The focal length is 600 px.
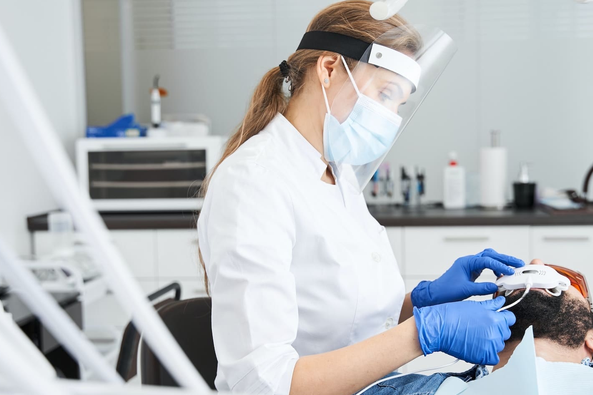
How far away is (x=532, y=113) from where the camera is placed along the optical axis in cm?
303

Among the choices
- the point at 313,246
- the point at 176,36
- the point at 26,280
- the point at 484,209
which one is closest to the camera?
the point at 26,280

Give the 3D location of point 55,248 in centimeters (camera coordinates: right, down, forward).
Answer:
(-105, 23, 269)

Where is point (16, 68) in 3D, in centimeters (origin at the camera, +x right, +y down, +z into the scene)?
(-11, -5, 25)

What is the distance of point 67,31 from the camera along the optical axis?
3.24 meters

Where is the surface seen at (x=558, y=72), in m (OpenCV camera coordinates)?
(1.34, -0.64, 3.00)

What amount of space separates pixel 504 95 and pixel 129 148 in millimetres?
1896

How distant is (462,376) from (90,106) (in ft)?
8.92

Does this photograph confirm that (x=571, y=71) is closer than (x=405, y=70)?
No

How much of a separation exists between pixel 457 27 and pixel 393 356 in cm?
243

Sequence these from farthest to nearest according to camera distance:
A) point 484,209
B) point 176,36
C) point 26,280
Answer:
point 176,36 > point 484,209 > point 26,280

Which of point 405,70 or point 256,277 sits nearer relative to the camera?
point 256,277

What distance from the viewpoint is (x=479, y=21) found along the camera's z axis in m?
3.04

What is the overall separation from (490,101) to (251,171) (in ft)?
7.49

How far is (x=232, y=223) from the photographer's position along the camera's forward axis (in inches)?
41.0

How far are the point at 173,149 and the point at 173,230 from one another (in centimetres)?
39

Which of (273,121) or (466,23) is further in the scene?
(466,23)

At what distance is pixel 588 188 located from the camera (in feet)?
9.53

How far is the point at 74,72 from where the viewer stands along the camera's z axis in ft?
10.8

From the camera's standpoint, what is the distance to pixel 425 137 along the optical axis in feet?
10.3

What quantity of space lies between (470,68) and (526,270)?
2.09 meters

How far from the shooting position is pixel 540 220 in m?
2.49

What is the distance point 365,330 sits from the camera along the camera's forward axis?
4.09ft
